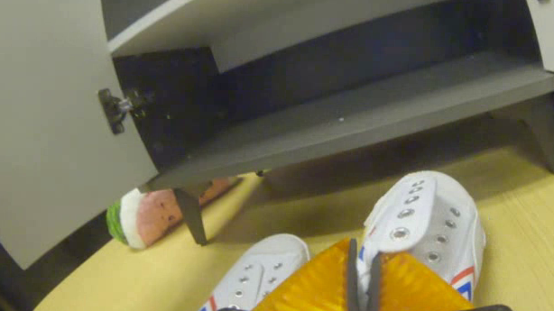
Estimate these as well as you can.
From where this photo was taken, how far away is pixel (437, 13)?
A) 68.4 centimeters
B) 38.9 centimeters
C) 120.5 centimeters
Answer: B) 38.9 centimeters
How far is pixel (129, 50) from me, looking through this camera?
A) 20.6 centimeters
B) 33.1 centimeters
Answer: B) 33.1 centimeters
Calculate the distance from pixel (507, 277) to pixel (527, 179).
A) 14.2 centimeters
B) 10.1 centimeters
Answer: A) 14.2 centimeters
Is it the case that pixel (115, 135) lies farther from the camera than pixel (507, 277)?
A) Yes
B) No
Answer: A) Yes
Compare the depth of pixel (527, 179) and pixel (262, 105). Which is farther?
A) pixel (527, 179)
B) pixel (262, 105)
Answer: B) pixel (262, 105)
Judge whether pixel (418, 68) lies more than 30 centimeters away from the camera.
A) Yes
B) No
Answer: A) Yes
